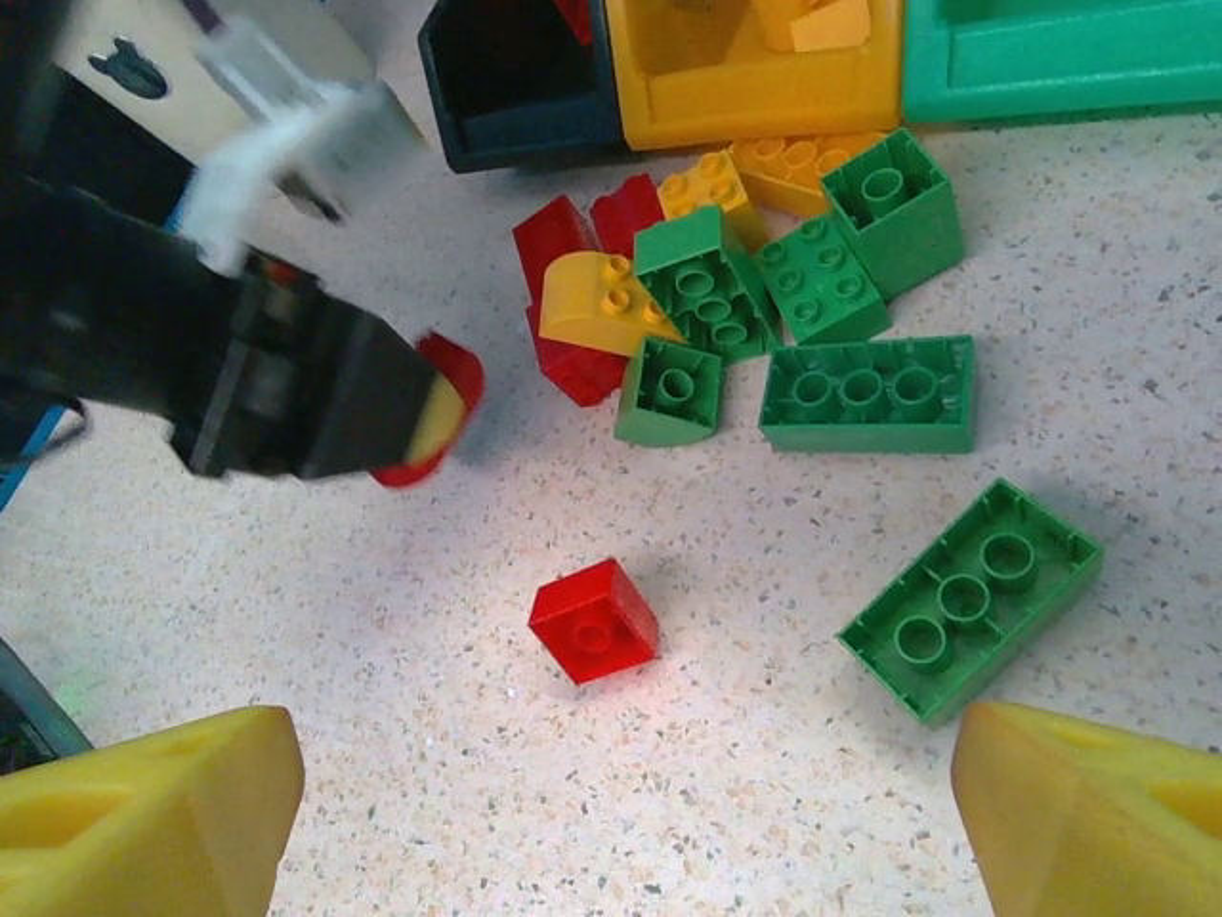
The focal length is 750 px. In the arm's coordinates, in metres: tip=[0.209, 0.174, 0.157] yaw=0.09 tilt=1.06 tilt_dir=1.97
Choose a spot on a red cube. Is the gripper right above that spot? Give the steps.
Red cube: at (594, 619)
Where the gripper would land: (881, 822)
Gap right in the image ≈ -0.075 m
Gap up in the image ≈ 0.061 m
Image right, in the arm's axes = (cos(yaw), sin(yaw)) = (cos(0.09), sin(0.09)) = (0.996, 0.090)
Image up, in the arm's axes = (-sin(yaw), cos(yaw)) = (-0.090, 0.996)
Move = gap right × image right + gap up × image up = -0.075 × (0.996, 0.090) + 0.061 × (-0.090, 0.996) = (-0.080, 0.054) m
Target = tip + move = (0.209, 0.174) + (-0.080, 0.054) = (0.129, 0.228) m
Distance to move = √((-0.080)² + 0.054²) = 0.097 m
Lined up (within 0.02 m)? 0.097 ≥ 0.02, so no
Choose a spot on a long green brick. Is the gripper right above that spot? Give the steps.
Long green brick: at (969, 598)
Where the gripper would land: (881, 822)
Gap right in the image ≈ 0.036 m
Gap up in the image ≈ 0.054 m
Image right, in the arm's axes = (cos(yaw), sin(yaw)) = (cos(0.09), sin(0.09)) = (0.996, 0.090)
Image up, in the arm's axes = (-sin(yaw), cos(yaw)) = (-0.090, 0.996)
Move = gap right × image right + gap up × image up = 0.036 × (0.996, 0.090) + 0.054 × (-0.090, 0.996) = (0.031, 0.057) m
Target = tip + move = (0.209, 0.174) + (0.031, 0.057) = (0.240, 0.231) m
Distance to move = √(0.031² + 0.057²) = 0.065 m
Lined up (within 0.02 m)? 0.065 ≥ 0.02, so no
